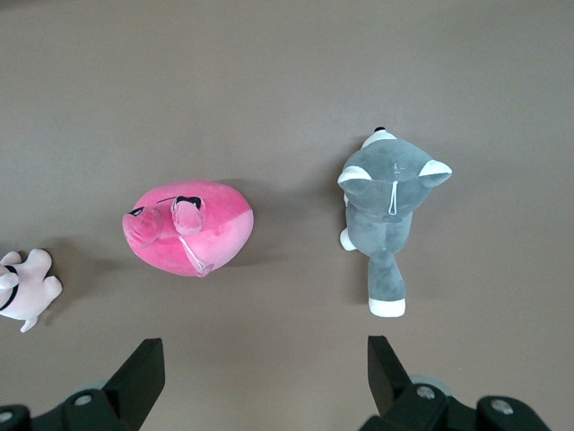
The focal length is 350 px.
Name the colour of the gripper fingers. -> Black
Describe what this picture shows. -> Three plush toys lie spread out on a plain greyish-beige surface, with two black gripper fingers at the bottom edge.
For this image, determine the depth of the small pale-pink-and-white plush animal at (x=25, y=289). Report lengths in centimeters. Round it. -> approximately 57 cm
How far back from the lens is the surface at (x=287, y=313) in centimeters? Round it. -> approximately 63 cm
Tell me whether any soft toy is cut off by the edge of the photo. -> Yes, one soft toy is cut off at the left edge.
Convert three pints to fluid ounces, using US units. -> 48 fluid ounces
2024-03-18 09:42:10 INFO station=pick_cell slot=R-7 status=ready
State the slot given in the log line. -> R-7
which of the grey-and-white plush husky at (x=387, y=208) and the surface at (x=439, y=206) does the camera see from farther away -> the surface at (x=439, y=206)
